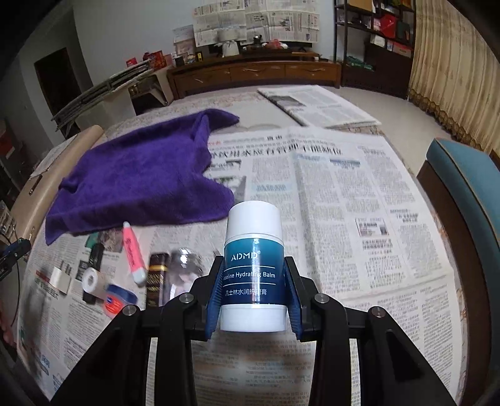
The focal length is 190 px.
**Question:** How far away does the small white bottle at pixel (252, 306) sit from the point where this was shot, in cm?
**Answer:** approximately 8.0 cm

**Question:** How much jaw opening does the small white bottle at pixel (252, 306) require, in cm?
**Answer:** approximately 3.0 cm

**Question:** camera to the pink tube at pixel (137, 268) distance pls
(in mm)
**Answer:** approximately 165 mm

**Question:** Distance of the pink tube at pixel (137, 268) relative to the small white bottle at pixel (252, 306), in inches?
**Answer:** approximately 5.7 in

